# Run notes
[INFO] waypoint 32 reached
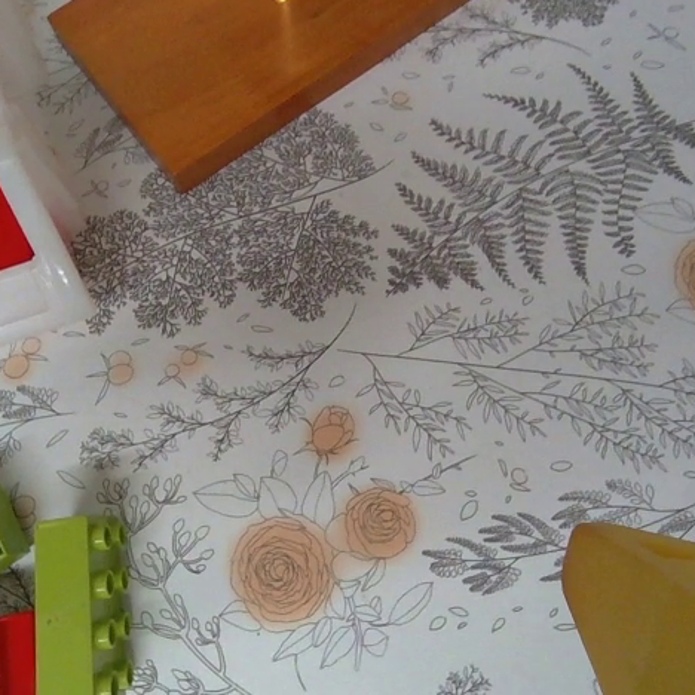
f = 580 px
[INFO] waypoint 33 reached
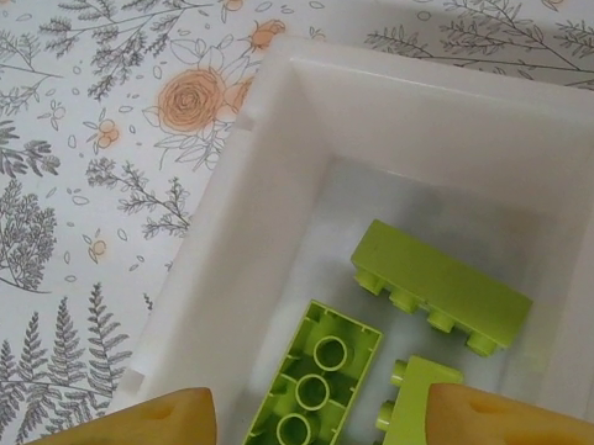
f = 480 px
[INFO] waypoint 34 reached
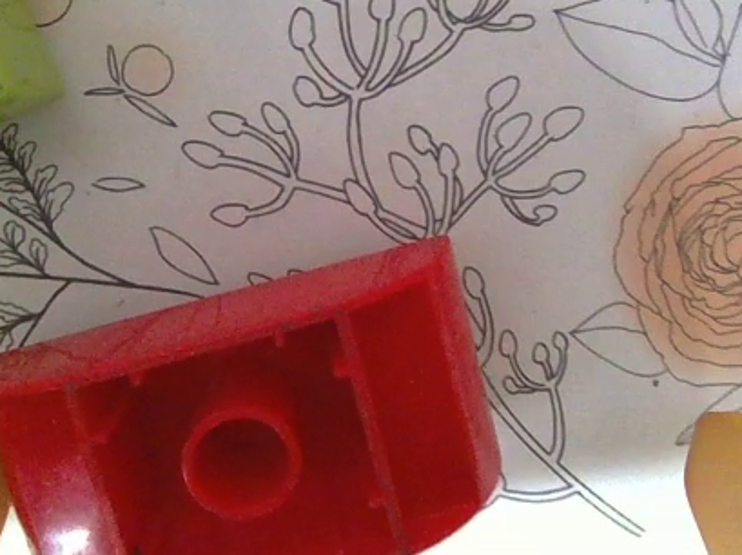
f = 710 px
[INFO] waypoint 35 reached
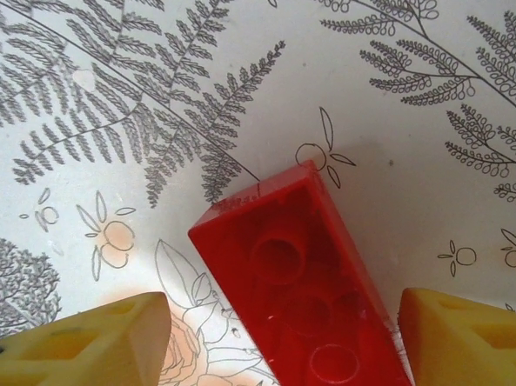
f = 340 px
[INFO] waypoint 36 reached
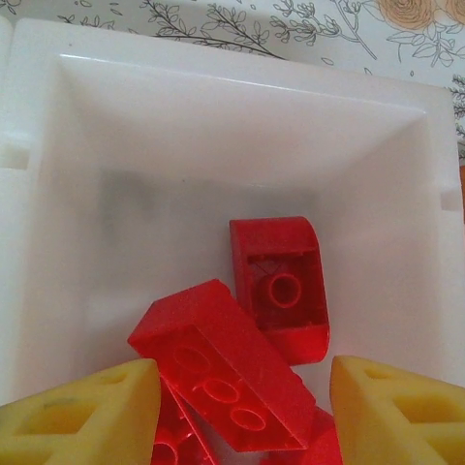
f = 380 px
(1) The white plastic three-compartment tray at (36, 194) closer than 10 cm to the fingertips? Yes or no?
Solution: yes
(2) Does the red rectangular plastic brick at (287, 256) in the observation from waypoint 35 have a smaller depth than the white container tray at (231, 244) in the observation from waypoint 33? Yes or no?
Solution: yes
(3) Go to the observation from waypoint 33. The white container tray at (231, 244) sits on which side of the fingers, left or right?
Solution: left
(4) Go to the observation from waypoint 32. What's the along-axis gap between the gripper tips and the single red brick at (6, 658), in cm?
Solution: 7
